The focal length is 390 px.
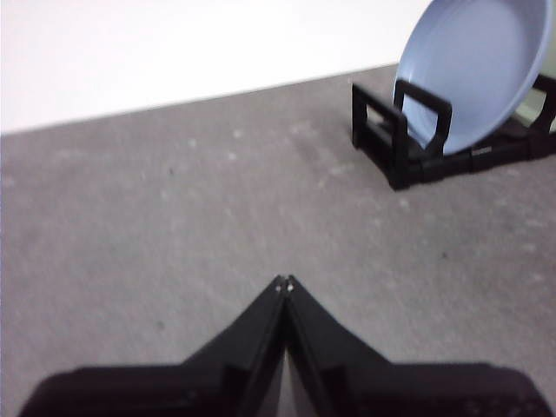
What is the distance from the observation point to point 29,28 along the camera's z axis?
0.603 meters

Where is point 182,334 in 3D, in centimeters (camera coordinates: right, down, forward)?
(-7.0, 8.6, 27.1)

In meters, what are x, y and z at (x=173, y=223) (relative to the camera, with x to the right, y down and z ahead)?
(-0.109, 0.014, 0.385)

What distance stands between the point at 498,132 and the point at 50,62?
2.153ft

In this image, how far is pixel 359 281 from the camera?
0.295 meters

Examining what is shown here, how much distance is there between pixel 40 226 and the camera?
0.406m

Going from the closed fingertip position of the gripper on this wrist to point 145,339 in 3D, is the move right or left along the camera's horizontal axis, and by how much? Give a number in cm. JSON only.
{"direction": "left", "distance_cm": 9.6}

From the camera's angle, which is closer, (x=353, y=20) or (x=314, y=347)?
(x=314, y=347)

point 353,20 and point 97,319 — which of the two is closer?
point 97,319

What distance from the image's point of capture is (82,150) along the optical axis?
0.563 m

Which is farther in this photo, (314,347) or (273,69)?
(273,69)

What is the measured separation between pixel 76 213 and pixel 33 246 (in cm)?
5.5

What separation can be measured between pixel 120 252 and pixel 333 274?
0.631 feet

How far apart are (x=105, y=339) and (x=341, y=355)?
0.244 metres

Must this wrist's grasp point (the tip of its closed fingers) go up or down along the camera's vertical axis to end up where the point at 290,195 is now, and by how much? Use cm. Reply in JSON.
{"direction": "up", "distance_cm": 4.4}

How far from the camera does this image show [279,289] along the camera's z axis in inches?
4.64

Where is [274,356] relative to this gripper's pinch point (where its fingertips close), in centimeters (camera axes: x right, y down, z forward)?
(-0.4, 1.0, -1.7)

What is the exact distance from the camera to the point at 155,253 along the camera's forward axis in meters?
0.349

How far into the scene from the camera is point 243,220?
37.7 centimetres

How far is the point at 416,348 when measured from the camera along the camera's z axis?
24.3cm

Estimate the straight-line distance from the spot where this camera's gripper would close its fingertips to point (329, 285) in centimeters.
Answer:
17.7

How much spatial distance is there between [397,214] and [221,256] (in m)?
0.163

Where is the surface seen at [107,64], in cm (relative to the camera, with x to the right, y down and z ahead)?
(-29.2, -23.8, 65.3)

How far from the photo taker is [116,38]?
63.8cm

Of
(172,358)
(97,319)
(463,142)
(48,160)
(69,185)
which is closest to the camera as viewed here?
(172,358)

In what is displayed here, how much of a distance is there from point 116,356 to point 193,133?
0.374 metres

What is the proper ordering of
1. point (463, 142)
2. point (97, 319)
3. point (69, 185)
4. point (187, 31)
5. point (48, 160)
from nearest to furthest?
point (97, 319)
point (463, 142)
point (69, 185)
point (48, 160)
point (187, 31)
